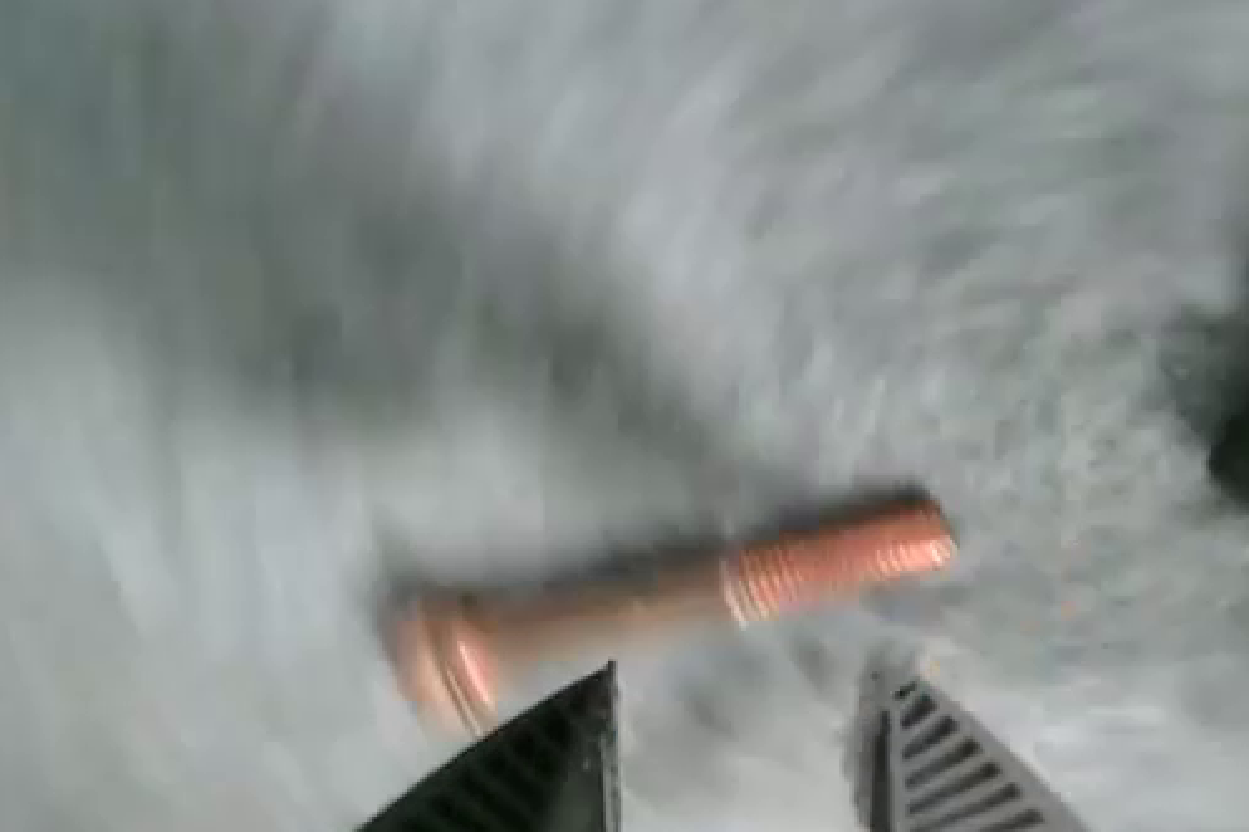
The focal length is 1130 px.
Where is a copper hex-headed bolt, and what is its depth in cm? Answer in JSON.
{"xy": [461, 647], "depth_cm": 15.6}
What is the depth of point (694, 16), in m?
0.12
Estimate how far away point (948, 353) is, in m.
0.13
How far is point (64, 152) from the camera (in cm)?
12.5
